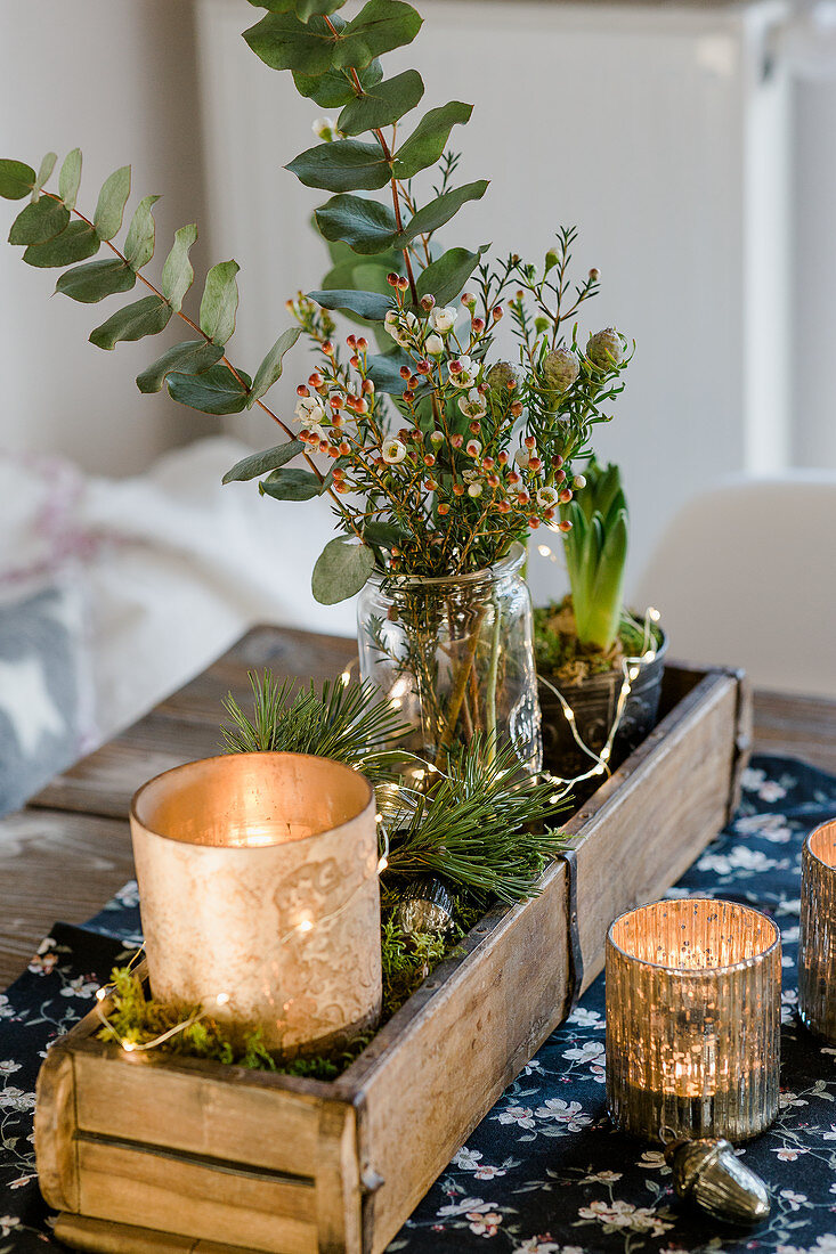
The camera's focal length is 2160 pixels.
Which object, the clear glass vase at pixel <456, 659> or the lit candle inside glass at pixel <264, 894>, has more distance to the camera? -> the clear glass vase
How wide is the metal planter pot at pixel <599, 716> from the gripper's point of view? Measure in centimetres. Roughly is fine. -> 8 cm
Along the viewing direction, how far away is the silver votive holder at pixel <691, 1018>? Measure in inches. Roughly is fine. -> 36 in
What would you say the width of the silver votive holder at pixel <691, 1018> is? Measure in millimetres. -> 74 mm
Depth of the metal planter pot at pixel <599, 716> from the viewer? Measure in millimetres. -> 1139 mm
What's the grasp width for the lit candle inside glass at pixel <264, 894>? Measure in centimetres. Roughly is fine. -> 10 cm
